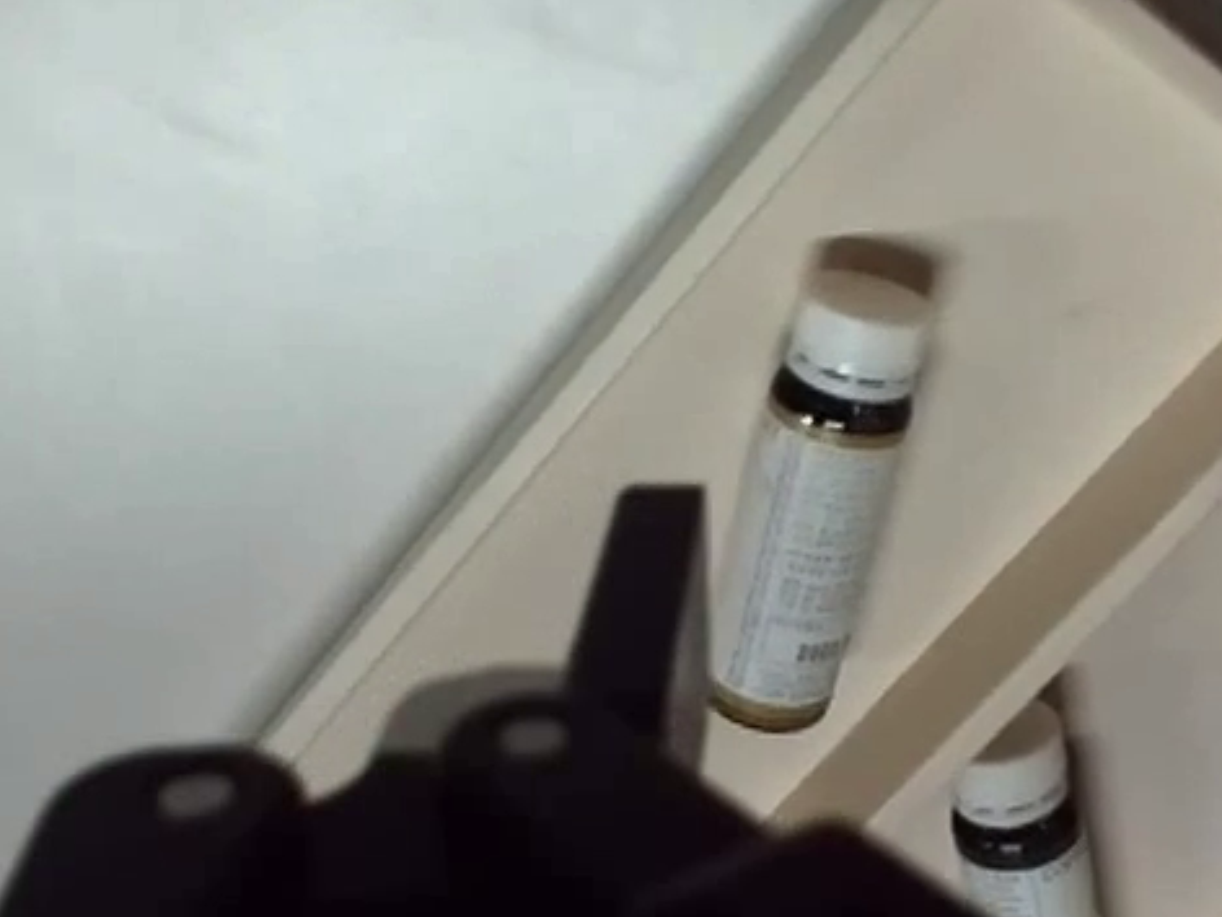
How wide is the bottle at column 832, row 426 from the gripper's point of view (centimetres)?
2.3

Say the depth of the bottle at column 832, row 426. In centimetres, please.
30.3

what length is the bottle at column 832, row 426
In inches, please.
3.2

